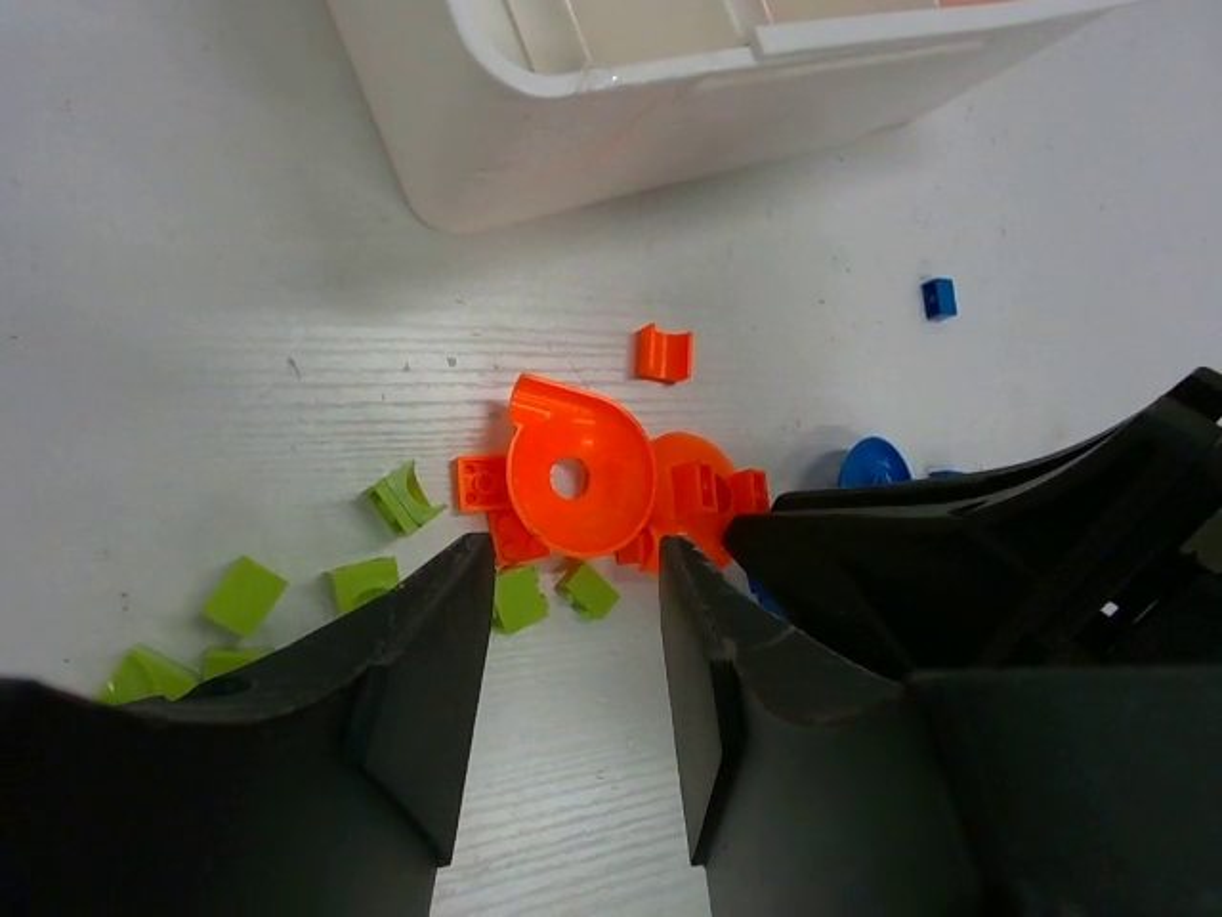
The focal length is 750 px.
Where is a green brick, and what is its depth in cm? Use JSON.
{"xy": [249, 593], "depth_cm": 17.5}
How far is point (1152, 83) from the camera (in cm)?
42.3
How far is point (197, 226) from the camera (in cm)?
19.3
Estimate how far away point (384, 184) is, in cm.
21.6
